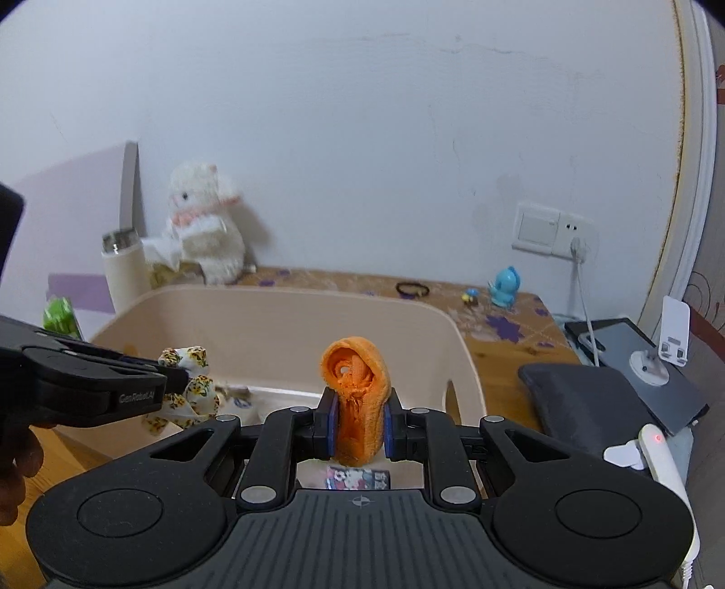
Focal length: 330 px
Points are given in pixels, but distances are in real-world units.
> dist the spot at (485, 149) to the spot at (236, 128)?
45.6 cm
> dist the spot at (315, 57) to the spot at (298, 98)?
8.5 cm
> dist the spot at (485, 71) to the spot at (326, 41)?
27.9 cm
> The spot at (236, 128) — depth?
53.7 cm
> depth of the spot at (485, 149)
51.1 cm
